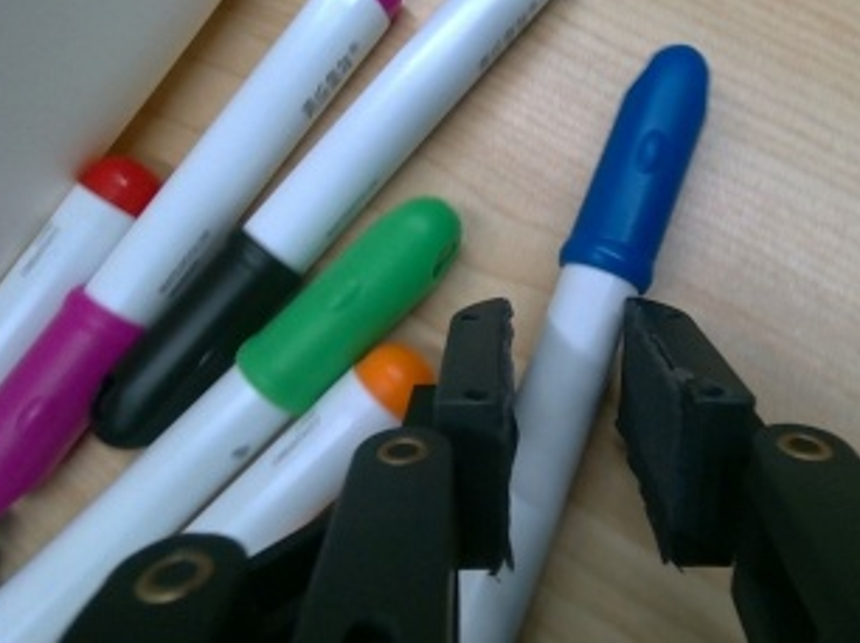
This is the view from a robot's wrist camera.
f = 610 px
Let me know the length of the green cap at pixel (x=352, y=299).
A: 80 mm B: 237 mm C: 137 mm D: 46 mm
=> D
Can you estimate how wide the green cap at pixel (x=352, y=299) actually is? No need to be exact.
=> 16 mm.
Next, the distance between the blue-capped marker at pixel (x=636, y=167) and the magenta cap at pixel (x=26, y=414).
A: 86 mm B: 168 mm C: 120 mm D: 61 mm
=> C
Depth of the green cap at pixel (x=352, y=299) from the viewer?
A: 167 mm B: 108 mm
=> B
